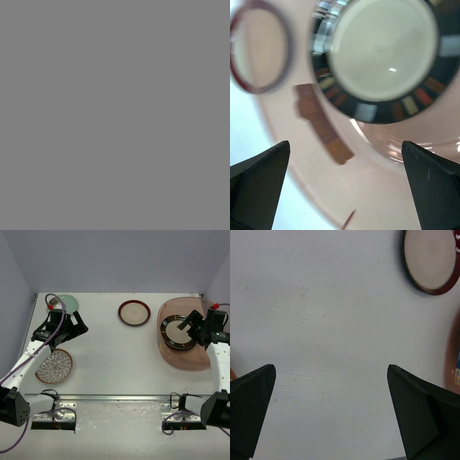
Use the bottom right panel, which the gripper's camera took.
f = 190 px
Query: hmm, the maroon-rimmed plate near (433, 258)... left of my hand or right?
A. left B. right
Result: B
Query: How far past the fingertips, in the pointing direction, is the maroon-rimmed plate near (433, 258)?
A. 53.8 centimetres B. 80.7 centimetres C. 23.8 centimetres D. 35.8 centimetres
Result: D
